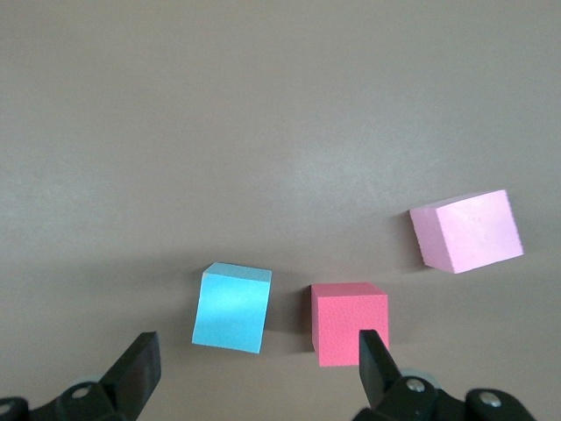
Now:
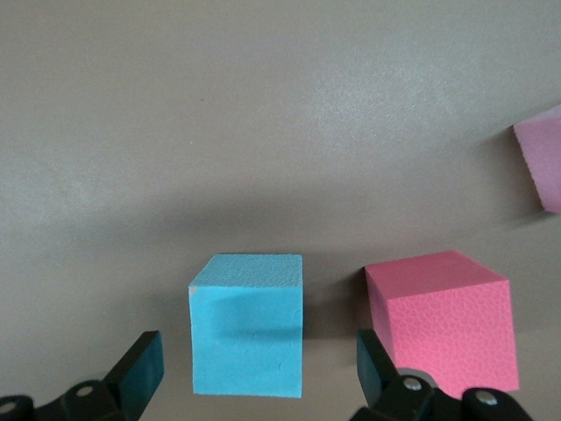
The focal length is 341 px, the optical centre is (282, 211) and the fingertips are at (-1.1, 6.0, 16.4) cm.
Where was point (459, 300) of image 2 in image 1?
[359, 303]
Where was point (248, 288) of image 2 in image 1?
[238, 279]
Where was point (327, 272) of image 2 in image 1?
[286, 285]
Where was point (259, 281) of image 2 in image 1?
[245, 277]
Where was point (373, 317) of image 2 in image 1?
[312, 318]
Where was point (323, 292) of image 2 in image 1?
[282, 298]
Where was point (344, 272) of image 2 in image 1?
[298, 287]
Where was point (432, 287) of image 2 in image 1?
[346, 294]
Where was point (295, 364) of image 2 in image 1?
[258, 332]
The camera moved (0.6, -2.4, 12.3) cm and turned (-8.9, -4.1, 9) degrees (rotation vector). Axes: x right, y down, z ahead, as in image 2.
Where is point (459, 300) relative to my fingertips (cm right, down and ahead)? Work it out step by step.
In image 1: (359, 303)
Lens distortion: small
Corrected for the turn = (359, 303) rotated by (8.9, 4.1, -9) degrees = (392, 235)
Parallax in x = 392 − 459 = -67 px
Pixels from centre = 392 − 282 = 110 px
Depth = (focal length × move right − pixels from centre × move ahead) ÷ parallax = (341 × 0.6 − 110 × 12.3) ÷ (-67) = (204.6 − 1353) ÷ (-67) = -1148.4 ÷ (-67) = 17.1 cm
Right of the camera = (x − centre x) × depth ÷ focal length = (459 − 282) × 17.1 ÷ 341 = 8.9 cm
Down from the camera = (y − centre y) × depth ÷ focal length = (300 − 211) × 17.1 ÷ 341 = 4.5 cm
From the fingertips = (right, down, depth) − fingertips = (8.9, 4.5, 17.1) − (-1.1, 6.0, 16.4) = (10.0, -1.5, 0.7) cm
Between the fingers? no
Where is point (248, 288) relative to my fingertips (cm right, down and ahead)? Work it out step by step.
In image 1: (238, 279)
Lens distortion: small
Corrected for the turn = (238, 279) rotated by (8.9, 4.1, -9) degrees = (270, 229)
Parallax in y = 229 − 288 = -59 px
Pixels from centre = 229 − 211 = 18 px
Depth = (focal length × move down − pixels from centre × move ahead) ÷ parallax = (341 × (-2.4) − 18 × 12.3) ÷ (-59) = (-818.4 − 221.4) ÷ (-59) = -1039.8 ÷ (-59) = 17.6 cm
Right of the camera = (x − centre x) × depth ÷ focal length = (248 − 282) × 17.6 ÷ 341 = -1.8 cm
Down from the camera = (y − centre y) × depth ÷ focal length = (288 − 211) × 17.6 ÷ 341 = 4.0 cm
From the fingertips = (right, down, depth) − fingertips = (-1.8, 4.0, 17.6) − (-1.1, 6.0, 16.4) = (-0.7, -2.0, 1.2) cm
Between the fingers? no
